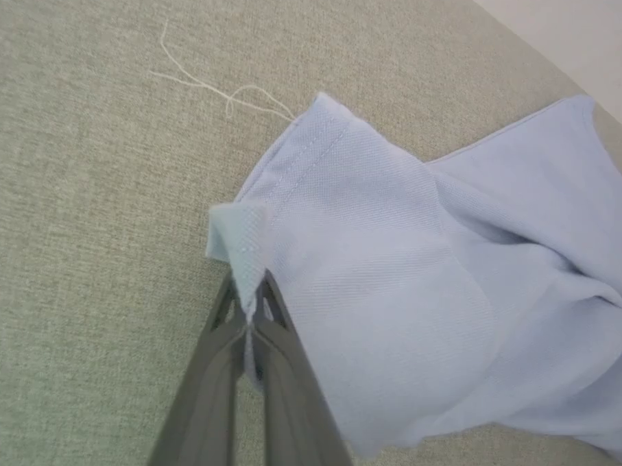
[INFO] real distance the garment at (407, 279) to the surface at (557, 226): 6 in.
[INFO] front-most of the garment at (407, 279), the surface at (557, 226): The garment at (407, 279).
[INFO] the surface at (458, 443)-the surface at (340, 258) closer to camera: The surface at (340, 258).
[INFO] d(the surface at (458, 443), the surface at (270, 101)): 8 in.
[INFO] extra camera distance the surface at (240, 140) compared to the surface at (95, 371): 2 in.
